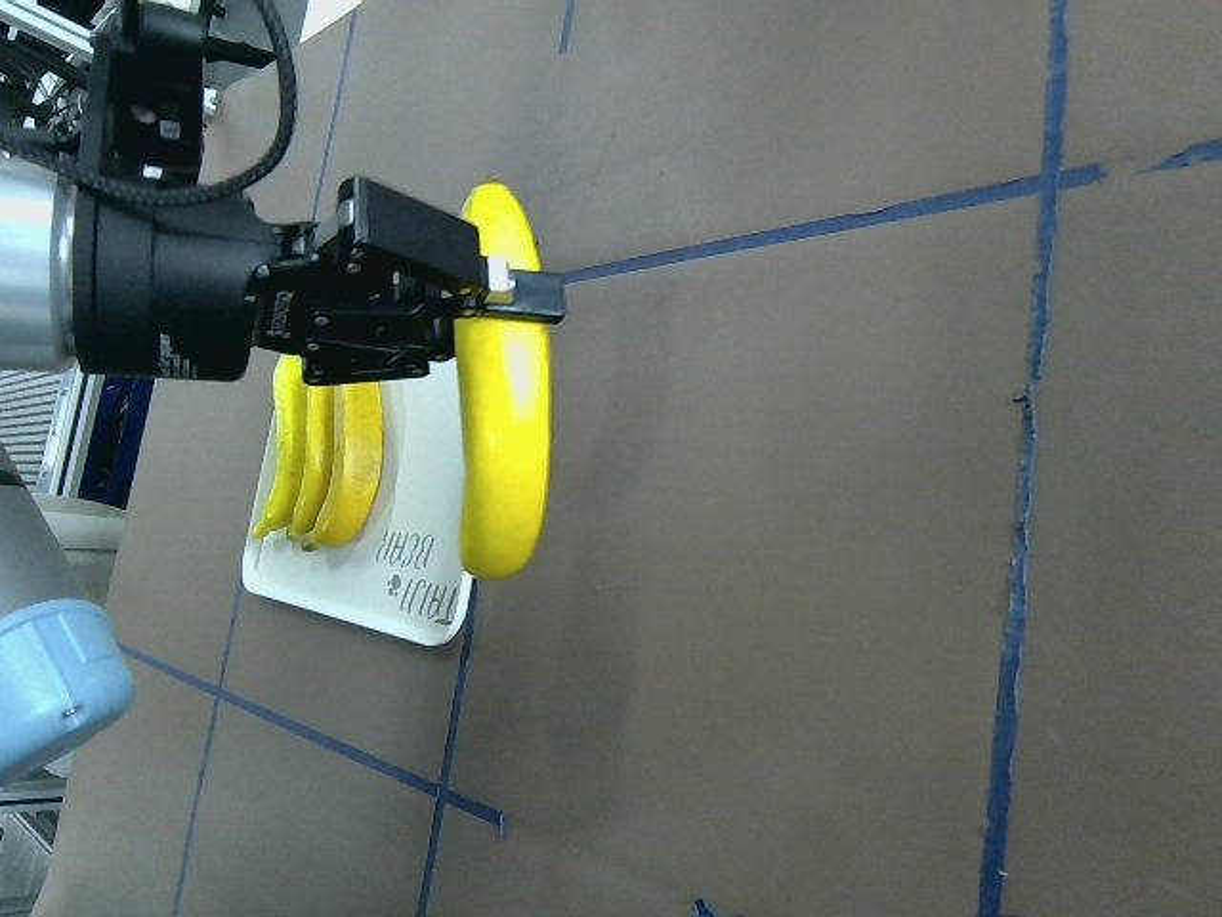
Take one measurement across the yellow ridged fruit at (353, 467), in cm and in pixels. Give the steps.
True span ≈ 4.2 cm
Edge pixels: (333, 463), (381, 474)
Span in pixels = √((381 - 333)² + (474 - 463)²) = 49 px
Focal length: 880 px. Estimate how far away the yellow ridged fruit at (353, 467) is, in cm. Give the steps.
Distance from the camera = focal length · true span / span in pixels = 880 · 4.2 / 49 = 75.4 cm
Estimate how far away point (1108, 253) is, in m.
0.427
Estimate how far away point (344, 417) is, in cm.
75.8
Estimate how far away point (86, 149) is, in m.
0.307
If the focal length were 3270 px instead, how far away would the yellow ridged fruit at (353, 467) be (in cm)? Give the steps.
Distance from the camera = focal length · true span / span in pixels = 3270 · 4.2 / 49 = 280.3 cm
